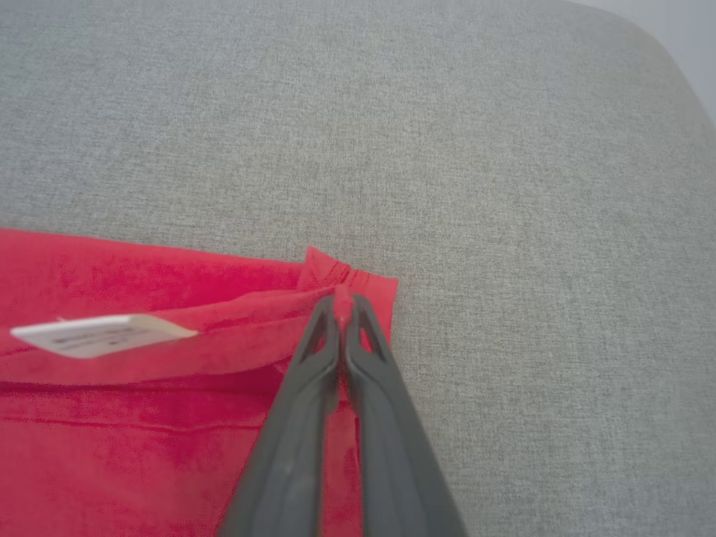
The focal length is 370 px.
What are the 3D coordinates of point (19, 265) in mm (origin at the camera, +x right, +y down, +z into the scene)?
(-132, -2, 138)

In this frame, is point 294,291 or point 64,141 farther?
point 64,141

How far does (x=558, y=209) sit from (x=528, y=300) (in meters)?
0.058

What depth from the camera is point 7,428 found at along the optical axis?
0.381 feet

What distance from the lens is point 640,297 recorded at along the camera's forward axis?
0.566 ft

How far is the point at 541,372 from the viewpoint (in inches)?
5.88

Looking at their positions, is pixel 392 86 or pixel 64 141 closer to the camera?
pixel 64 141

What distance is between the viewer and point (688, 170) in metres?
0.227

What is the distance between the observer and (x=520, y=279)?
167 mm

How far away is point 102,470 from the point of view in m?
0.114

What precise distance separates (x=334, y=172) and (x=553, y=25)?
9.41 inches

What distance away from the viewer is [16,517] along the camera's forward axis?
0.347 ft

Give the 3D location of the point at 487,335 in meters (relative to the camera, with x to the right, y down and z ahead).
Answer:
(0.055, 0.028, 0.153)

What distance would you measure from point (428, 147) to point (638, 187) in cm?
12.4

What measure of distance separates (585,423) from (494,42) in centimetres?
24.5

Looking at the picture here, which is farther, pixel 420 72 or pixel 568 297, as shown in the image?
pixel 420 72

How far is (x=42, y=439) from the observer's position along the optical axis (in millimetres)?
116

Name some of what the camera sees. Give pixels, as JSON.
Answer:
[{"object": "white label", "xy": [94, 333]}]
